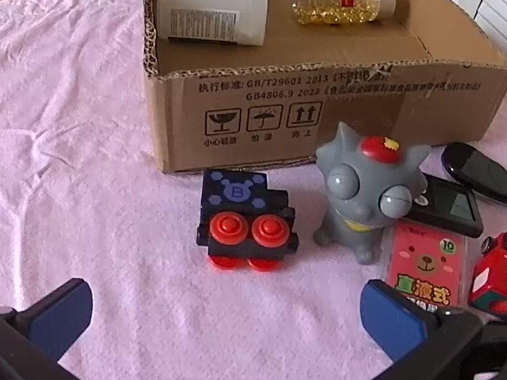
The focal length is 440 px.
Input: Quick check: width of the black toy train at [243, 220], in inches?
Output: 1.9in
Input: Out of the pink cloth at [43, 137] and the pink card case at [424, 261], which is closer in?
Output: The pink card case
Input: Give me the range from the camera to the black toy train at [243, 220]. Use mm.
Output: 223mm
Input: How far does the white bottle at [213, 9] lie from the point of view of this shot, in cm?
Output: 31.0cm
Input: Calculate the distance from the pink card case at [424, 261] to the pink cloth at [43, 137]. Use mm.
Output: 257mm
